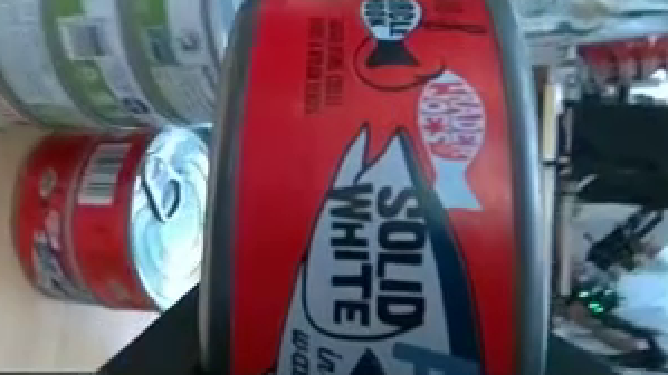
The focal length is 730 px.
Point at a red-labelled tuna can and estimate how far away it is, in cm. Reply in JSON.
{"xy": [374, 309], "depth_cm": 7.0}
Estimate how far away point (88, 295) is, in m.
0.308
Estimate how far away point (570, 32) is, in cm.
407.0
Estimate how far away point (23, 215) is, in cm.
30.8
